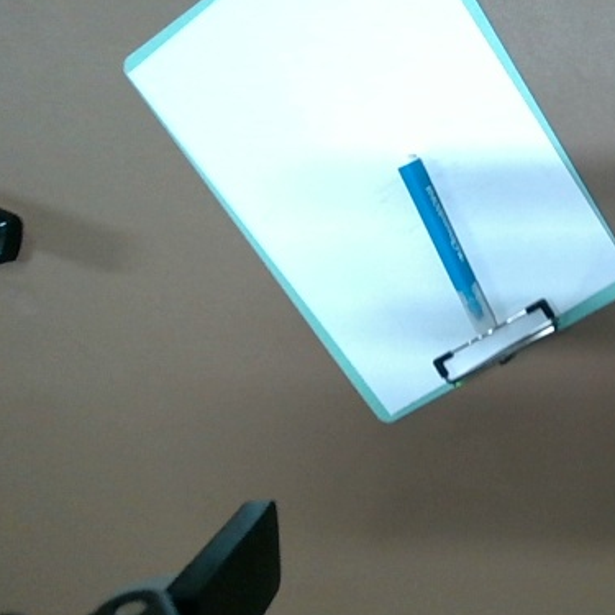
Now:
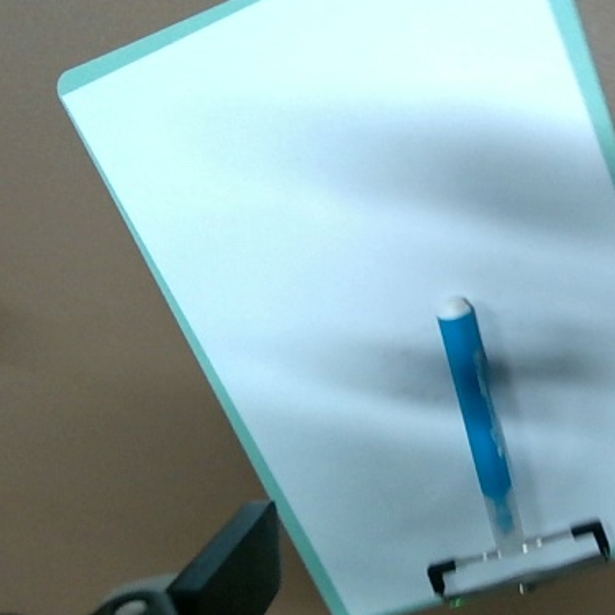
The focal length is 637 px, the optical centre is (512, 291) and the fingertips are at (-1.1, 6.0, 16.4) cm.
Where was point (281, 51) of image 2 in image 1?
[258, 12]
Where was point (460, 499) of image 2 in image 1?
[445, 305]
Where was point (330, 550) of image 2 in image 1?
[365, 365]
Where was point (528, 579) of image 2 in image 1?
[506, 353]
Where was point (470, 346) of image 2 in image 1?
[423, 183]
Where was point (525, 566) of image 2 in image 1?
[500, 343]
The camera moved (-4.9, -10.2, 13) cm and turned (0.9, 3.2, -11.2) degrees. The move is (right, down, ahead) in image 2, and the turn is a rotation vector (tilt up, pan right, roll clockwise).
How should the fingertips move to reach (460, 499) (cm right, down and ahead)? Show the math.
Match in image 1: (445, 305)
Lens distortion: small
With the camera's turn undone = (445, 305) rotated by (-0.9, -3.2, 11.2) degrees = (407, 298)
Shift in y = 298 - 499 = -201 px
Pixels from centre = 298 - 291 = 7 px
Depth = (focal length · move down - pixels from centre · move ahead) / shift = (637 · (-10.2) - 7 · 13) / (-201) = (-6497.4 - 91) / (-201) = -6588.4 / (-201) = 32.8 cm
Right of the camera = (x - centre x) · depth / focal length = (460 - 512) · 32.8 / 637 = -2.7 cm
Down from the camera = (y - centre y) · depth / focal length = (499 - 291) · 32.8 / 637 = 10.7 cm
From the fingertips = (right, down, depth) - fingertips = (-2.7, 10.7, 32.8) - (-1.1, 6.0, 16.4) = (-1.6, 4.7, 16.4) cm
Would closing now pinch that exact spot? no
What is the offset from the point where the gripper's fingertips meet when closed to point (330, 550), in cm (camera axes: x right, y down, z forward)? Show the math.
Match in image 1: (365, 365)
Lens distortion: small
With the camera's turn undone = (365, 365) rotated by (-0.9, -3.2, 11.2) degrees = (314, 342)
Shift in y = 342 - 550 = -208 px
Pixels from centre = 342 - 291 = 51 px
Depth = (focal length · move down - pixels from centre · move ahead) / shift = (637 · (-10.2) - 51 · 13) / (-208) = (-6497.4 - 663) / (-208) = -7160.4 / (-208) = 34.4 cm
Right of the camera = (x - centre x) · depth / focal length = (330 - 512) · 34.4 / 637 = -9.8 cm
Down from the camera = (y - centre y) · depth / focal length = (550 - 291) · 34.4 / 637 = 14.0 cm
From the fingertips = (right, down, depth) - fingertips = (-9.8, 14.0, 34.4) - (-1.1, 6.0, 16.4) = (-8.7, 8.0, 18.0) cm
Would closing now pinch that exact spot? no
